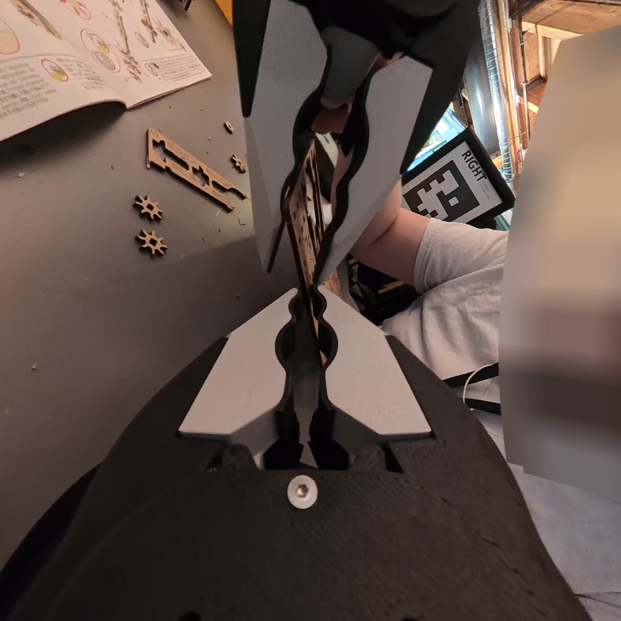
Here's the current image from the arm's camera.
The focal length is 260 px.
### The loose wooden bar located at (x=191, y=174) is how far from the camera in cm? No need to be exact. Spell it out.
eighteen centimetres

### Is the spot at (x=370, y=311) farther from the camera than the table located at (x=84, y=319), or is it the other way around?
the spot at (x=370, y=311)

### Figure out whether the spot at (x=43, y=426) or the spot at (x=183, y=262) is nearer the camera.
the spot at (x=43, y=426)

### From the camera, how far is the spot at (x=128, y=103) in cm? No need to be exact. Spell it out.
sixteen centimetres

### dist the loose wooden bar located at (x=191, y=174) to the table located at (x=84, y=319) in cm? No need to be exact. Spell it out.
thirteen centimetres

